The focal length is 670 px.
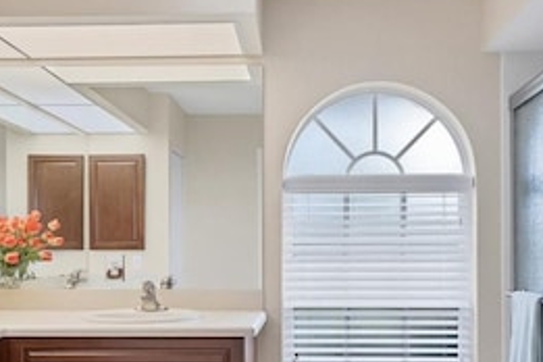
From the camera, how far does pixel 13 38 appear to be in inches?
120

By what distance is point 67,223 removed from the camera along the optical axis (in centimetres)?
315

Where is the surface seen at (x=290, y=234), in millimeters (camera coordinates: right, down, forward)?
(93, 265, 3237)

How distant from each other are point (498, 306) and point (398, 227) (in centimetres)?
60

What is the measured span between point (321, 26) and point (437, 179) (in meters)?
0.92

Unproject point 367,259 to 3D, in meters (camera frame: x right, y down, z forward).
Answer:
(0.47, 0.39, 3.22)

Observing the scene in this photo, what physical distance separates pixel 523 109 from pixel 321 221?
3.44 ft

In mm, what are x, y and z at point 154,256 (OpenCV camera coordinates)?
(-549, 366, 3149)

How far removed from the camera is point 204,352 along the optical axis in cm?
254

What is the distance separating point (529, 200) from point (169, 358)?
5.54ft

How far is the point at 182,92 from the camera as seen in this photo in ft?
10.7

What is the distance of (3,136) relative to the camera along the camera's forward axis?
3.16 m

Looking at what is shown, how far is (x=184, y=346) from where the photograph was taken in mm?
2542

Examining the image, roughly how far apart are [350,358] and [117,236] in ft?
4.13

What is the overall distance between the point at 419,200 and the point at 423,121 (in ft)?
1.27

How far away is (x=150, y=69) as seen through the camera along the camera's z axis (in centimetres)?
324

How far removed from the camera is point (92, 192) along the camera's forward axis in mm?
3156

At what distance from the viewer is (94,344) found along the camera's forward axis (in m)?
2.54
